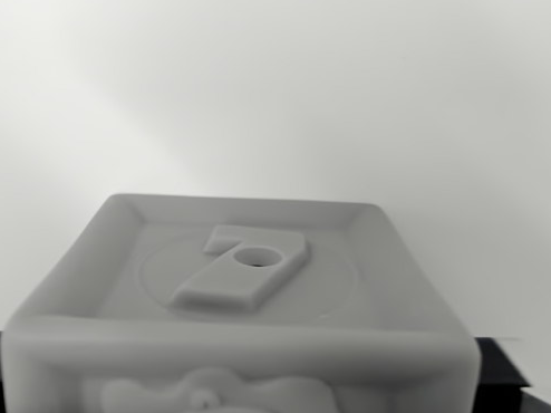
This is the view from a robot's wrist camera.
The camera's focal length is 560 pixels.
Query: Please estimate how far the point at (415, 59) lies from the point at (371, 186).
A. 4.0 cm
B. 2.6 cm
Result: B. 2.6 cm
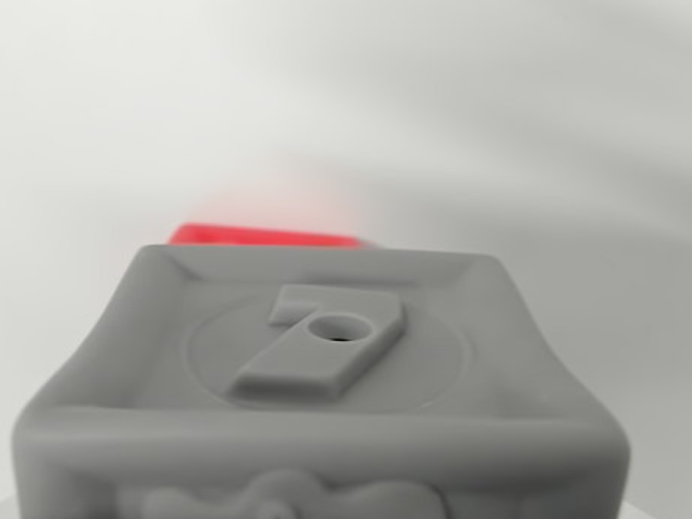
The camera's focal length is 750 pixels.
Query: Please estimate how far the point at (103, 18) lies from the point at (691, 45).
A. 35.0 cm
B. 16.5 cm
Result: B. 16.5 cm
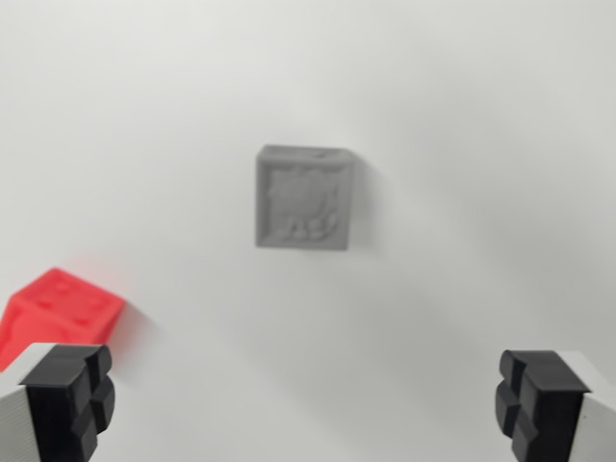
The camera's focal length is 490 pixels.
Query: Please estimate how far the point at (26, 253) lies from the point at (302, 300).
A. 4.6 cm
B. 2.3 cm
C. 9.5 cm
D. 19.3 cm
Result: D. 19.3 cm
